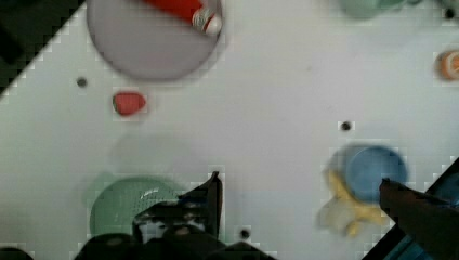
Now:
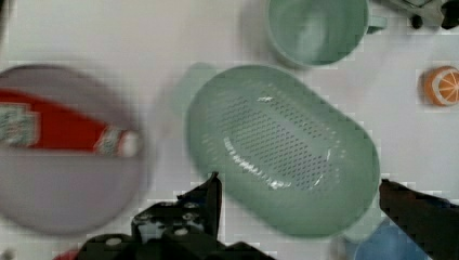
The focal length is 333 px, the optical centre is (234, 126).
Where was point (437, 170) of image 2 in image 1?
out of view
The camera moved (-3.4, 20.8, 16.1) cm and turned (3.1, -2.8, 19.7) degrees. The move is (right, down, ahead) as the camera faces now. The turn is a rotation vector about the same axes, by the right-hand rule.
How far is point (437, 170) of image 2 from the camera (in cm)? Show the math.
In image 1: out of view, so can't triangulate
Depth by eye ≈ 48.8 cm
